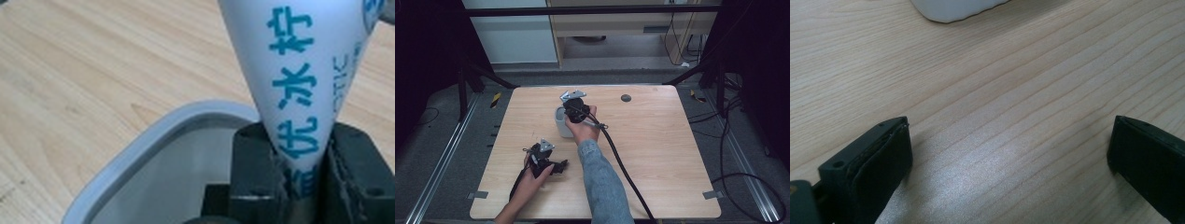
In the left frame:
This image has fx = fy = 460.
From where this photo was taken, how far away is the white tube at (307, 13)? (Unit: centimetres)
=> around 7.7 centimetres
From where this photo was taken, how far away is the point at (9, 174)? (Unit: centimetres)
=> around 28.2 centimetres
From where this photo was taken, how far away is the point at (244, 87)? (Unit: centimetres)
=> around 32.0 centimetres
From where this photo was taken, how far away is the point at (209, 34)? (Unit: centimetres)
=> around 35.9 centimetres
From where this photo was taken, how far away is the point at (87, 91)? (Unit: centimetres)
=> around 32.5 centimetres
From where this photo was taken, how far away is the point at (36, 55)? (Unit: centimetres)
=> around 35.2 centimetres
